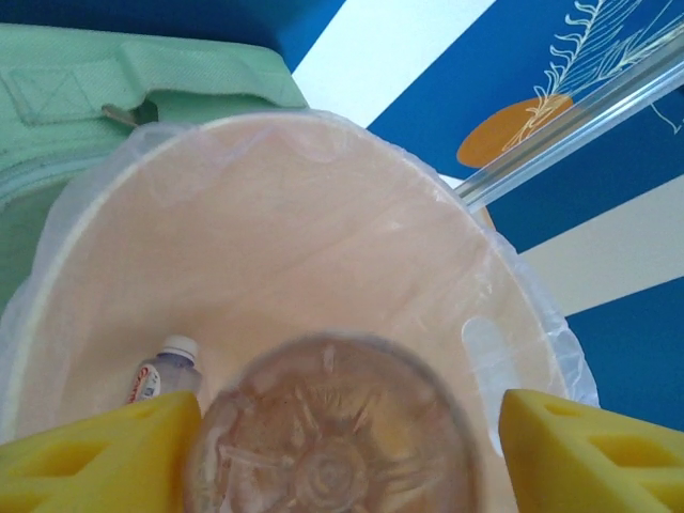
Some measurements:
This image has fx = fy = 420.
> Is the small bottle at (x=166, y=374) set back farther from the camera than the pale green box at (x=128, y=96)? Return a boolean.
True
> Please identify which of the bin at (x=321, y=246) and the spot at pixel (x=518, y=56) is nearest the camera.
bin at (x=321, y=246)
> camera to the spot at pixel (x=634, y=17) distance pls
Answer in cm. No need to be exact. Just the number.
43
